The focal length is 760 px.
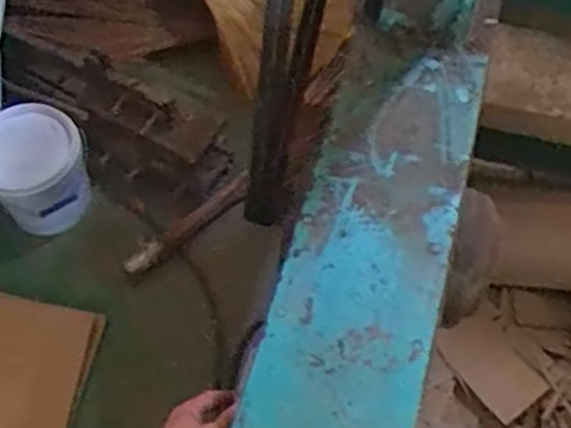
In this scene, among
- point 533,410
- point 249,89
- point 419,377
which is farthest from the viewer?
point 249,89

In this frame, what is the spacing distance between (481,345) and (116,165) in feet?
2.50

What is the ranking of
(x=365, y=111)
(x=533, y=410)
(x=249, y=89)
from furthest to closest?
(x=249, y=89) > (x=533, y=410) > (x=365, y=111)

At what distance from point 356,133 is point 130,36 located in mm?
956

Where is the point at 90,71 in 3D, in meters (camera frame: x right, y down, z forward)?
(-0.358, -0.263, 1.381)

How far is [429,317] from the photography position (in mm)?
744

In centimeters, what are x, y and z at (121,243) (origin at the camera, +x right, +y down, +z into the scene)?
(-32.8, 5.9, 149.8)

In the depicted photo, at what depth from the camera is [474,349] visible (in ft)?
4.39

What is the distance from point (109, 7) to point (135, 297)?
1.982ft

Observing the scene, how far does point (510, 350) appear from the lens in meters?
1.34

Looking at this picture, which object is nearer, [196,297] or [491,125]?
[491,125]

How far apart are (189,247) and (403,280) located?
0.83 meters

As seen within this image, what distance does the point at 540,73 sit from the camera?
1.69 meters

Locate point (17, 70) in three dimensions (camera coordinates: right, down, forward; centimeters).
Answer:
(-48.8, -26.1, 135.8)

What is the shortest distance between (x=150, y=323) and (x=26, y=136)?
46.0 cm

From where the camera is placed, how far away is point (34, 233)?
4.785 feet

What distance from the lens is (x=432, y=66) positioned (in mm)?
879

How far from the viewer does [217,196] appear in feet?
4.97

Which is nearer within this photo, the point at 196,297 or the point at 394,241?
the point at 394,241

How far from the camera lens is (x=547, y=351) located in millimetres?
1337

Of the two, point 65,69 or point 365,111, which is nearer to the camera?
point 365,111

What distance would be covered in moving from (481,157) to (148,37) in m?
0.75

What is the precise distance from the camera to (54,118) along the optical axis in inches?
55.38
